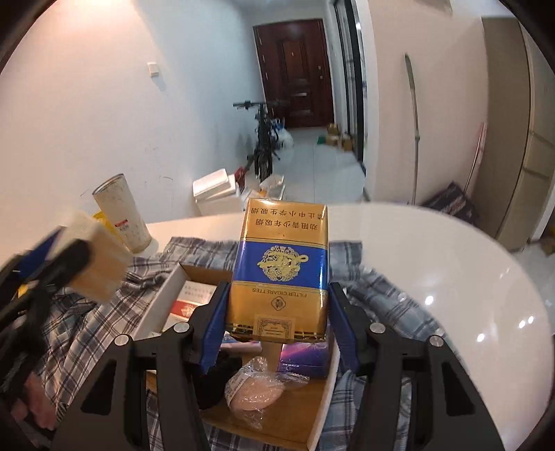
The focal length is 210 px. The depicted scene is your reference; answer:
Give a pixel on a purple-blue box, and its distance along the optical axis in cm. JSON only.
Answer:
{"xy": [305, 357], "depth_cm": 18.8}

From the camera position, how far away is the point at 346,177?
2036 millimetres

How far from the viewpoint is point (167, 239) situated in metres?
0.422

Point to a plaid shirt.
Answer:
[86, 322]

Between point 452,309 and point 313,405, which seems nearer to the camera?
point 313,405

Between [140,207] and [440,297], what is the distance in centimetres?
114.0

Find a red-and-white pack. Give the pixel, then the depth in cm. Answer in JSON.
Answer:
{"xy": [195, 298], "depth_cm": 26.0}

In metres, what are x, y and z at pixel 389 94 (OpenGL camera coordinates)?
(0.661, 0.805, -0.930)

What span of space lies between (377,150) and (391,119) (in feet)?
0.763

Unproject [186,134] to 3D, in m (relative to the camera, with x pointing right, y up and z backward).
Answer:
(-0.607, 0.657, -1.242)

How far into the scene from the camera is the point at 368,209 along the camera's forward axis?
40.3cm

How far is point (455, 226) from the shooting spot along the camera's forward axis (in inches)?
12.73

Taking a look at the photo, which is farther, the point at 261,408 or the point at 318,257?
the point at 261,408

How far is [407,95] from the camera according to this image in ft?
2.934

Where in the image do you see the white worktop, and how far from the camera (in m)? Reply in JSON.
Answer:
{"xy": [433, 264], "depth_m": 0.273}

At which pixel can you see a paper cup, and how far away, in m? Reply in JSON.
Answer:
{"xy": [121, 214], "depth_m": 0.342}

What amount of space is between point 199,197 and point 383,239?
118.5 cm

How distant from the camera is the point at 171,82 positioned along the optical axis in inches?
38.62

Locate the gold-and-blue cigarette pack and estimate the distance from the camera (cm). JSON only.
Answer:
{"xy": [279, 267], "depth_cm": 11.5}

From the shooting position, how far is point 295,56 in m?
2.711

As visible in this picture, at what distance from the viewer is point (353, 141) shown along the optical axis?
2365mm

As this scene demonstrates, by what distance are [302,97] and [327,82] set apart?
534 millimetres

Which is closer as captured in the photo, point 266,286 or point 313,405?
point 266,286
